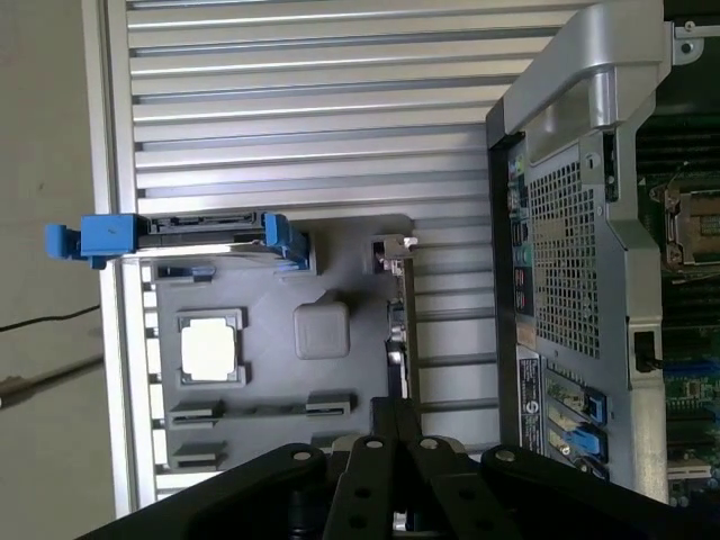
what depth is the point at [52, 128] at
121.3 centimetres.
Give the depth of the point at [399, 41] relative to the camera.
37.6 centimetres.
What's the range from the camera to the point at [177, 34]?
37.5 centimetres.
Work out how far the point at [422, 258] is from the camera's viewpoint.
38.0 centimetres.
